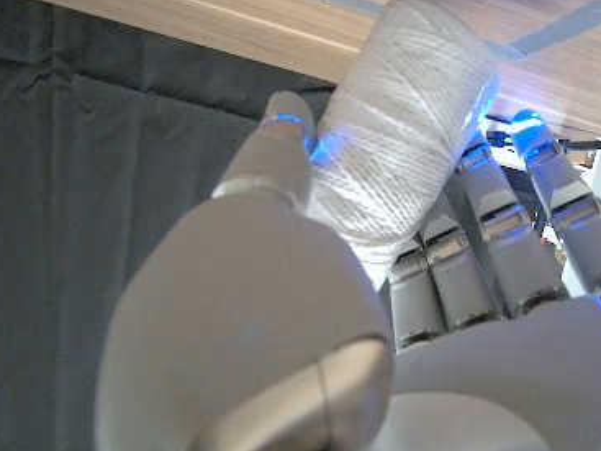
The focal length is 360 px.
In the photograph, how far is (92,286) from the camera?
0.667 meters

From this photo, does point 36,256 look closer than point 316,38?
No

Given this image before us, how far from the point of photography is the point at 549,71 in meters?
0.222

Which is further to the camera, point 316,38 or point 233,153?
point 233,153

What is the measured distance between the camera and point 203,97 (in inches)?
22.60

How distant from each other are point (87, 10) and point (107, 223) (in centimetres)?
28.3

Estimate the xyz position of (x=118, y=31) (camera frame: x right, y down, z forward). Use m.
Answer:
(-0.230, -0.236, 0.555)

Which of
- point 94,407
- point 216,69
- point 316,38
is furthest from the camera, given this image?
point 94,407

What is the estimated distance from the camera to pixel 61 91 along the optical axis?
23.06 inches

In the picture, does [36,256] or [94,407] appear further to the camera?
[94,407]

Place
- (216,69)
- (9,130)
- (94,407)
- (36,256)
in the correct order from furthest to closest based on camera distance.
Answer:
(94,407) → (36,256) → (9,130) → (216,69)

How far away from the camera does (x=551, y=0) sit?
14.6cm

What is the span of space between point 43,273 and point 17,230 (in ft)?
0.218

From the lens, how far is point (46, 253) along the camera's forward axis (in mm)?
656

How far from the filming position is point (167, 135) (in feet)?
1.945

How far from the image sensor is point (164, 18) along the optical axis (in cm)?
39.8

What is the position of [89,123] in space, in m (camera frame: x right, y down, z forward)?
(-0.284, -0.131, 0.596)

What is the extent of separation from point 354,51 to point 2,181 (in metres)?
0.558

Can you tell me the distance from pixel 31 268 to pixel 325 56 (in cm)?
55.8

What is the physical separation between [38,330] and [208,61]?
0.480 m

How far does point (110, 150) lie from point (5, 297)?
0.910ft

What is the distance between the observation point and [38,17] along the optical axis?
0.558 m

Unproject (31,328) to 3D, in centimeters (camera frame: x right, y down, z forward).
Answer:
(-41.0, 15.1, 69.1)
